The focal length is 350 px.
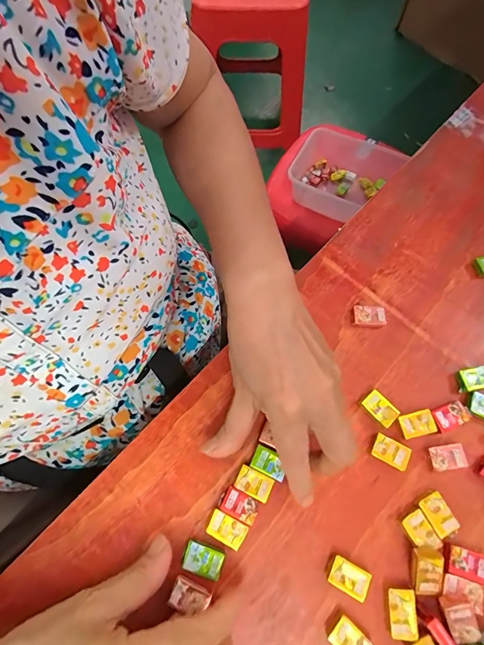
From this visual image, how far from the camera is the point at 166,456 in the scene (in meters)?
0.266

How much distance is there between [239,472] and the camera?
254mm

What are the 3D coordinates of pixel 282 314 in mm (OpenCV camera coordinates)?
(26, -5, 227)

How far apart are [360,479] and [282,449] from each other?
0.250 feet

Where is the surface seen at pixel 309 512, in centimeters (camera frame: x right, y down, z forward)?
(4.8, 13.4, 25.4)

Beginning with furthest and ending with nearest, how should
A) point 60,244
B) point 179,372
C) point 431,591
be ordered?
1. point 179,372
2. point 431,591
3. point 60,244

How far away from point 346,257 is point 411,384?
0.122 metres

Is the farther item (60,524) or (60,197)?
(60,524)

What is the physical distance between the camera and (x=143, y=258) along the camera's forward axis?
0.226 m

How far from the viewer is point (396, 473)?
0.260 meters

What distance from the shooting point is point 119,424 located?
31.0cm

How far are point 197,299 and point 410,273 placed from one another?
0.203 metres

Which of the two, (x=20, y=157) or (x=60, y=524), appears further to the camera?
(x=60, y=524)

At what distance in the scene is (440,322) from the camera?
302 millimetres

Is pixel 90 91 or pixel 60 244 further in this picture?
pixel 60 244

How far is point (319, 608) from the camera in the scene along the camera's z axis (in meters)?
0.235

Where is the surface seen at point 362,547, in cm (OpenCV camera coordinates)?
(8.3, 15.4, 24.7)

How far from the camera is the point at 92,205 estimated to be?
0.174 m

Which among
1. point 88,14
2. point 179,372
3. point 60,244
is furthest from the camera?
point 179,372

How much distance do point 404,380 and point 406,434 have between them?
4.1 cm

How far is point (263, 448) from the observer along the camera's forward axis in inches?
10.27

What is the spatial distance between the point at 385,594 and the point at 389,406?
0.120 m

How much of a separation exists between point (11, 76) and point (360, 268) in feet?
0.902
